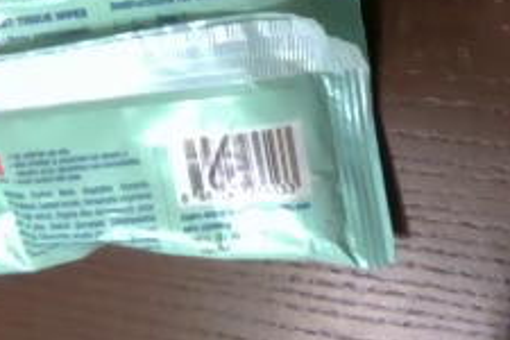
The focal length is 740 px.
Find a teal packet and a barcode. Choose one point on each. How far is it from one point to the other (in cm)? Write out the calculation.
Teal packet: pixel (173, 141), depth ≈ 15.3 cm
Barcode: pixel (239, 166), depth ≈ 15.3 cm
Gap in the image plane ≈ 1.5 cm
Depth gap = 15.3 - 15.3 = 0.0 cm
Distance = √(gap in the image plane² + depth gap²) = √(1.5² + 0.0²) = 1.5 cm
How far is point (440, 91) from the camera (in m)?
0.154
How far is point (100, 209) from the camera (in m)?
0.160
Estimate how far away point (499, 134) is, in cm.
15.4
